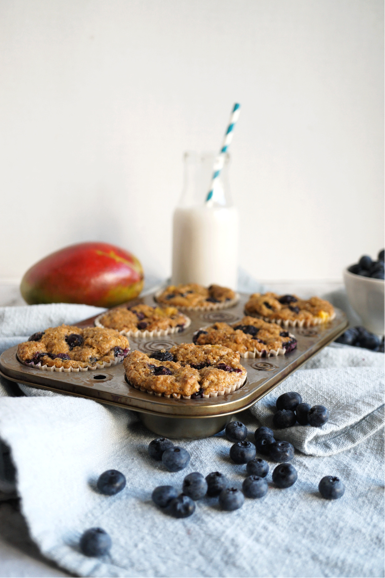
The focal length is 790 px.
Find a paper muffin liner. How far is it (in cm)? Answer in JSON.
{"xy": [188, 397], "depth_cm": 52.5}
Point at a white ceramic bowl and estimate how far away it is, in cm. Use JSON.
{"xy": [366, 300], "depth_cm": 73.3}
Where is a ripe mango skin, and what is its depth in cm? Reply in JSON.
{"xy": [84, 277], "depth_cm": 70.9}
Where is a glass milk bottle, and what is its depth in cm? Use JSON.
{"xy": [205, 227], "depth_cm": 77.2}
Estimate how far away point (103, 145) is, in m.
0.823
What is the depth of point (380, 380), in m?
0.591
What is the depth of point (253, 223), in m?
0.901
